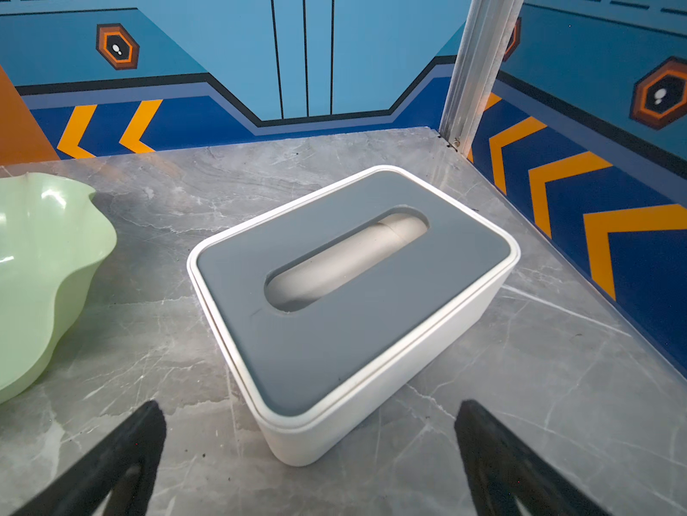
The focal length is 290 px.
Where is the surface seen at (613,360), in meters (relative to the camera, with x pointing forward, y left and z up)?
(0.210, -0.174, -0.062)

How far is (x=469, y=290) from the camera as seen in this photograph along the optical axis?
0.164m

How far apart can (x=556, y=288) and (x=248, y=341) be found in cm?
24.1

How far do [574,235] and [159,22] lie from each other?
514mm

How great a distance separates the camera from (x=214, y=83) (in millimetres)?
361

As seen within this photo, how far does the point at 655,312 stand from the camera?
0.277 m

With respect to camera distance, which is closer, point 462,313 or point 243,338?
point 243,338

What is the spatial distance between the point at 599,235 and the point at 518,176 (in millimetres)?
116

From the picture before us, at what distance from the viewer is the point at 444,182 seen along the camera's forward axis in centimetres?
34.5

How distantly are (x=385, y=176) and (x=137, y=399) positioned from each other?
0.737 feet

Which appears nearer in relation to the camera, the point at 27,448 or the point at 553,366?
the point at 27,448

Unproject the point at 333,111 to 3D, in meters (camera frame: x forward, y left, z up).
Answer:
(0.423, 0.016, 0.203)

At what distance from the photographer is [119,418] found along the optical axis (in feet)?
0.525

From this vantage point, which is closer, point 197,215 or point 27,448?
point 27,448

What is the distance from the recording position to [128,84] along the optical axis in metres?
0.337

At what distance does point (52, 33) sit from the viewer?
0.288m

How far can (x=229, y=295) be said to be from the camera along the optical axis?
152mm
